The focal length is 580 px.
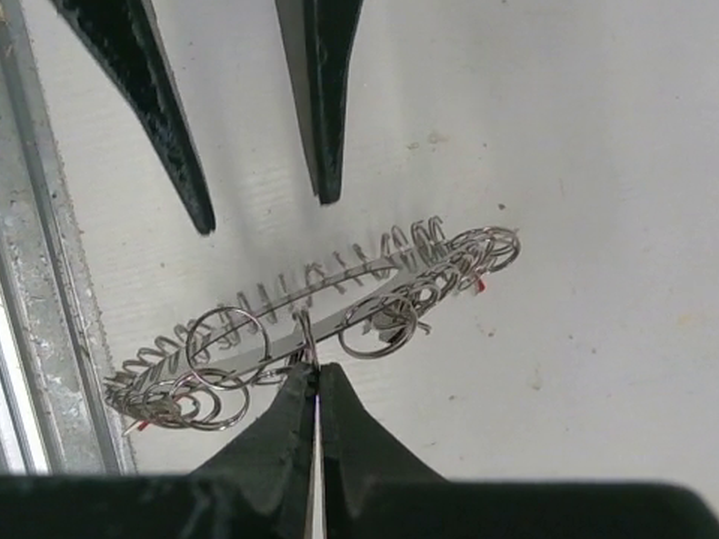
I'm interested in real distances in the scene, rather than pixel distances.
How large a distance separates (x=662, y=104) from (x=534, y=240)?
10.5cm

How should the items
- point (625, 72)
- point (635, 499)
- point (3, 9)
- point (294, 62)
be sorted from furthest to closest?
point (625, 72) > point (3, 9) > point (294, 62) > point (635, 499)

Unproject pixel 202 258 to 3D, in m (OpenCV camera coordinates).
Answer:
(-0.087, -0.006, 0.318)

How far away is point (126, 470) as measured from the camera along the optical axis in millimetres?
322

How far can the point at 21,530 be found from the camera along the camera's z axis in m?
0.030

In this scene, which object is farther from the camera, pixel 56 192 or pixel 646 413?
pixel 646 413

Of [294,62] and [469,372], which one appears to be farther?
[469,372]

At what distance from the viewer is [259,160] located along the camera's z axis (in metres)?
0.319

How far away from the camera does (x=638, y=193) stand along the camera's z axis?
345 mm

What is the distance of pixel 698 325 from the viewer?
353mm

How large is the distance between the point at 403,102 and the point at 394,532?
0.313 metres

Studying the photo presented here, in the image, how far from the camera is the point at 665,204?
0.347 m

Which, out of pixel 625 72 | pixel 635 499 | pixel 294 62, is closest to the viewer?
pixel 635 499

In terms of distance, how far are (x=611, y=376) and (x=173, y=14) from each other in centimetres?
32.0

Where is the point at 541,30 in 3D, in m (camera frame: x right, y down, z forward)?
(0.099, -0.131, 0.333)

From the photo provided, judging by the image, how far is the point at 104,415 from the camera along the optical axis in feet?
1.045

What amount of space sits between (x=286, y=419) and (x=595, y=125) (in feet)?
0.984

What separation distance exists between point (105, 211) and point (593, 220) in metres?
0.273

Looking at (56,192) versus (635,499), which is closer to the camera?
(635,499)

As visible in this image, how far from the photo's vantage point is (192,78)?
313mm

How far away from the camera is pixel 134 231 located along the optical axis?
31.3 cm

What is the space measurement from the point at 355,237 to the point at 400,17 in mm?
121

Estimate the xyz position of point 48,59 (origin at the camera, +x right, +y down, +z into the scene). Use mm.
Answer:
(-165, -111, 303)
